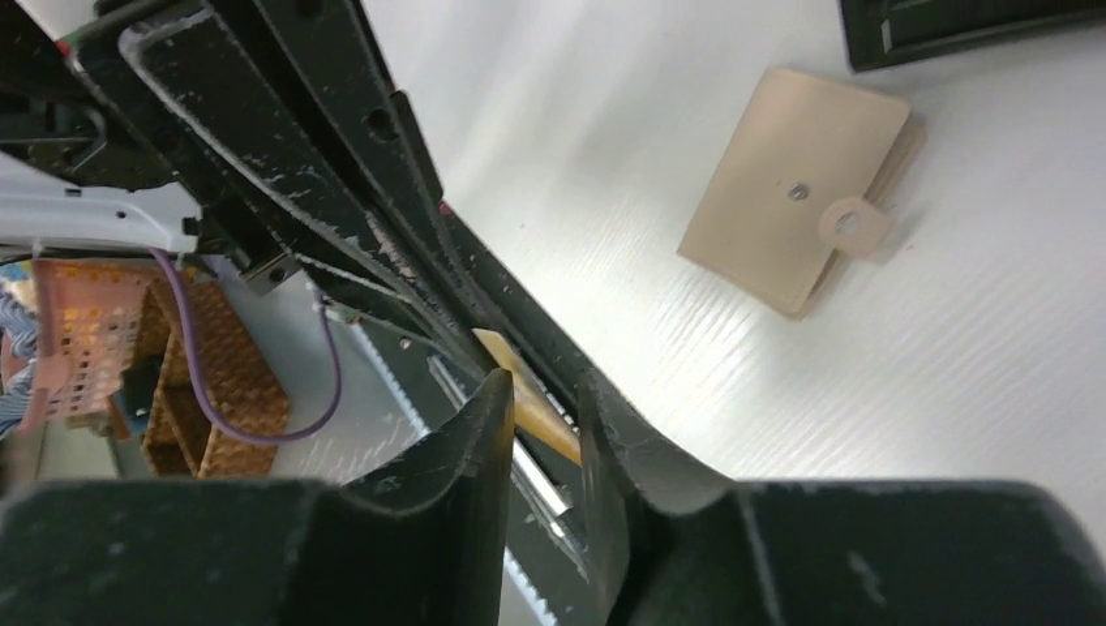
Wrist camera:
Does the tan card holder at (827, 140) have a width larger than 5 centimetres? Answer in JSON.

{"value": true}

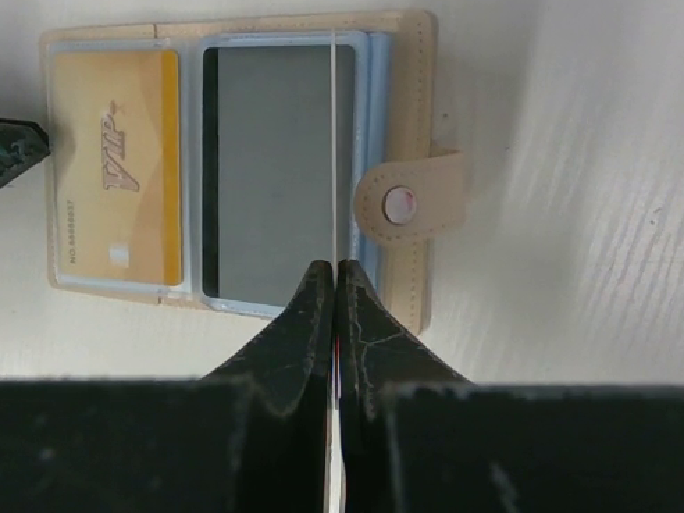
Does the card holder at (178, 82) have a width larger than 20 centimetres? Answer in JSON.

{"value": false}

